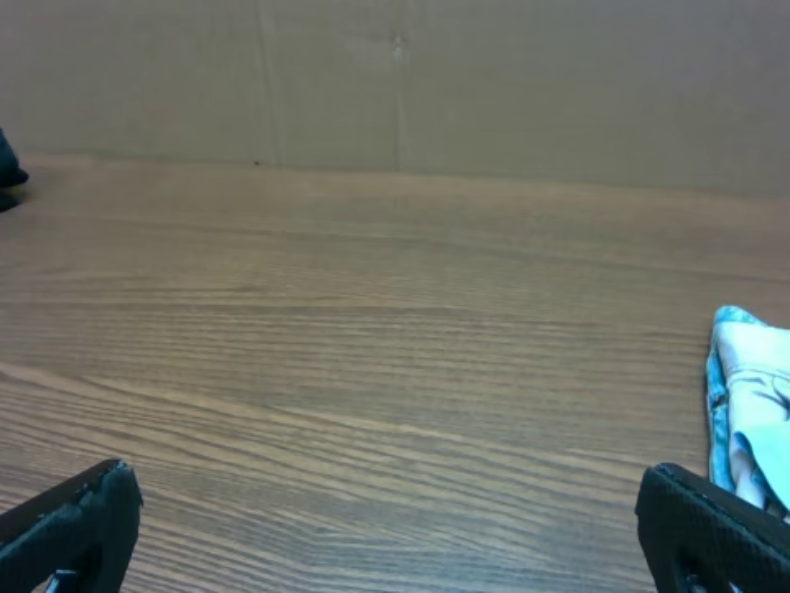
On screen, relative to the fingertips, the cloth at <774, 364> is higher.
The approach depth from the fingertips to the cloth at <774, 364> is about 19cm.
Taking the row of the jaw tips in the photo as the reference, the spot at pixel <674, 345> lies above it.
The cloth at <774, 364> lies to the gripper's right.
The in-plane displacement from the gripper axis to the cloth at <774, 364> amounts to 22cm right and 9cm down.
